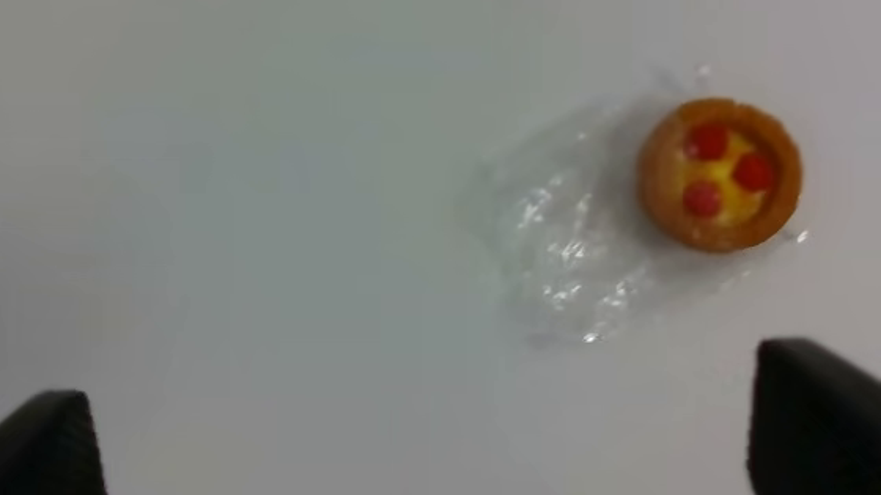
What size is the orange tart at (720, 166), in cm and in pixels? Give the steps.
Real span ~ 7.5 cm
Opposite edges: (720, 99), (720, 252)
Span in the image = 252 - 99 = 153 px
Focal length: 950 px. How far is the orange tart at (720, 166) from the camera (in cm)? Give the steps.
Depth = focal length * real span / span in the image = 950 * 7.5 / 153 = 46.6 cm
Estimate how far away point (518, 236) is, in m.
0.476
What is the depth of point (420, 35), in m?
0.520
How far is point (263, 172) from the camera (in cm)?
50.8
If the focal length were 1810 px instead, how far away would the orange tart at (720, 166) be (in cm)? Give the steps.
Depth = focal length * real span / span in the image = 1810 * 7.5 / 153 = 88.7 cm
